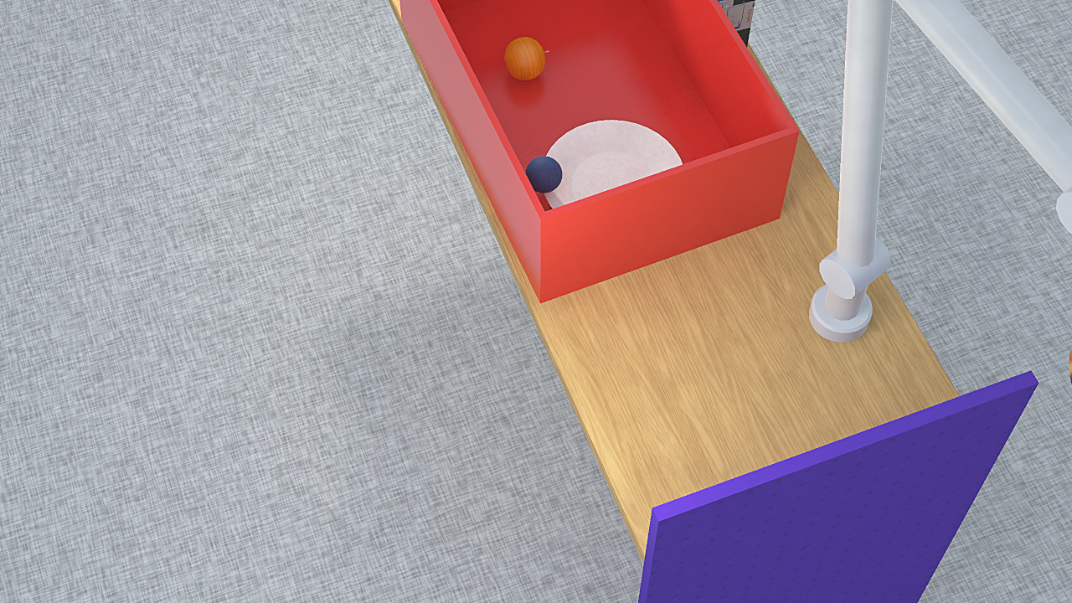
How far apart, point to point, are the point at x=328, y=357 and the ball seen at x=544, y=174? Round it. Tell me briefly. I get 0.8 m.
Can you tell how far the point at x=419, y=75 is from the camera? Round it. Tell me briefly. The depth is 3.5 m.
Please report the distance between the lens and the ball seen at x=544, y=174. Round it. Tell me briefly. Somewhere near 2.4 m.
